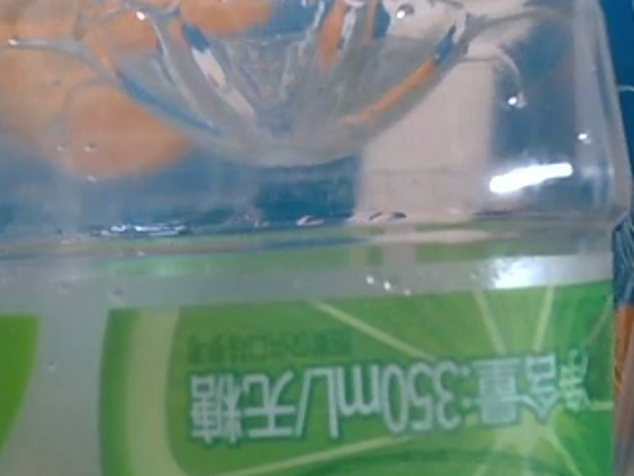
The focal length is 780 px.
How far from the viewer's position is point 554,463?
0.187ft

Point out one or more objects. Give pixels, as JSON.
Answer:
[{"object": "clear green-label bottle", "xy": [287, 461]}]

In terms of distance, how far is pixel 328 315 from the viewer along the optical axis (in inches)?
2.16

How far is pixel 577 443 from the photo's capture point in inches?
2.29

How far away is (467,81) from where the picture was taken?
0.061 meters

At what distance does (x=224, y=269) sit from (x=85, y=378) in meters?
0.012

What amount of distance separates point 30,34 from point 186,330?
2.7 cm

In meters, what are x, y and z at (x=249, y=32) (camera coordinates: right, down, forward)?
(-0.005, -0.016, 0.060)

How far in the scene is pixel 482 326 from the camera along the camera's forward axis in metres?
0.056

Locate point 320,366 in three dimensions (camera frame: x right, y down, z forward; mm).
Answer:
(0, 9, 54)

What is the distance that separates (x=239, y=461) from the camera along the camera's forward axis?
53 mm

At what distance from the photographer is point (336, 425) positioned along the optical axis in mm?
54

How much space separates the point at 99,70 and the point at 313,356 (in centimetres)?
2.8

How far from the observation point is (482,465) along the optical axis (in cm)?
5.5

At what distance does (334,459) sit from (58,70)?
0.036 metres
